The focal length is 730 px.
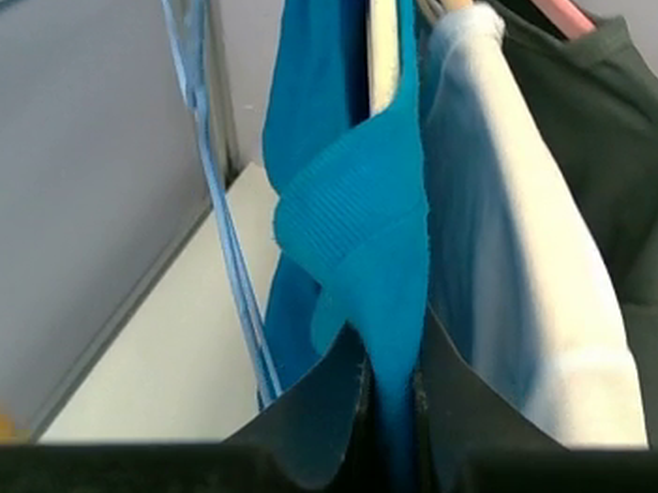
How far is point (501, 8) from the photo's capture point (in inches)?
12.41

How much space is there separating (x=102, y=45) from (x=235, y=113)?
20.8 centimetres

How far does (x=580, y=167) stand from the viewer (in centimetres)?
30.1

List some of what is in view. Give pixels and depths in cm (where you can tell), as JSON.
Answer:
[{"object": "white shirt", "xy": [518, 240]}, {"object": "thin blue wire hanger", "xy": [190, 32]}, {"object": "blue t-shirt", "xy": [358, 201], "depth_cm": 11.7}, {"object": "dark grey shirt", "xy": [630, 184], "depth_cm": 27.9}]

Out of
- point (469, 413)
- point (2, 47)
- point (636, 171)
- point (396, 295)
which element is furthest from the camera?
point (2, 47)

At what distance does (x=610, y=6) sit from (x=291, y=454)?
1.620 feet

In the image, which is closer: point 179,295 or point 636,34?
point 636,34

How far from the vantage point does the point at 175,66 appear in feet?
2.20

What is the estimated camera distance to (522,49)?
305mm

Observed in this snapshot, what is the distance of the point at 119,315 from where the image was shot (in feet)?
2.30

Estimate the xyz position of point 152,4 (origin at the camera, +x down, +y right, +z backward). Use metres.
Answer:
(-0.197, -0.142, -0.607)

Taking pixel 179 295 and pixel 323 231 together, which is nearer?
pixel 323 231

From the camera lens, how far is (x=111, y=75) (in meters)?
0.59

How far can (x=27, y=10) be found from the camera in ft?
1.59

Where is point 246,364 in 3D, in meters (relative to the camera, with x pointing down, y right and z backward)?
(0.106, -0.072, -0.670)

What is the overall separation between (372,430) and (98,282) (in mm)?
645

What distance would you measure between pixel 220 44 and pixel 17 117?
226 mm

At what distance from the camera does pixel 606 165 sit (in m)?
0.29
